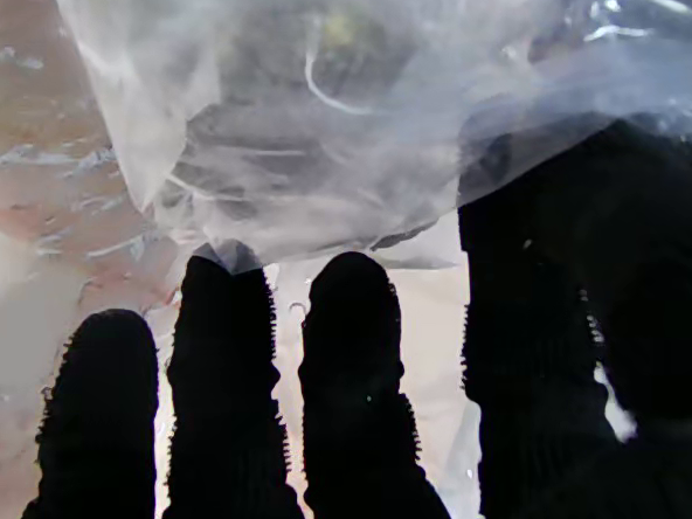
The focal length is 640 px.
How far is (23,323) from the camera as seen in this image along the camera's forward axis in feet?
0.776

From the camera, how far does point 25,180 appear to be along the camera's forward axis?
238mm

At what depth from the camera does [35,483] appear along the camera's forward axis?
24.0 cm

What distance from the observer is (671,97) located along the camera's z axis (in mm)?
88

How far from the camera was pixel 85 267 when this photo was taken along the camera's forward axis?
0.851 ft

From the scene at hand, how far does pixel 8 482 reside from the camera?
23.1 centimetres

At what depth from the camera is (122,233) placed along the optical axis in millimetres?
276

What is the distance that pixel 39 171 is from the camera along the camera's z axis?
24.3 cm
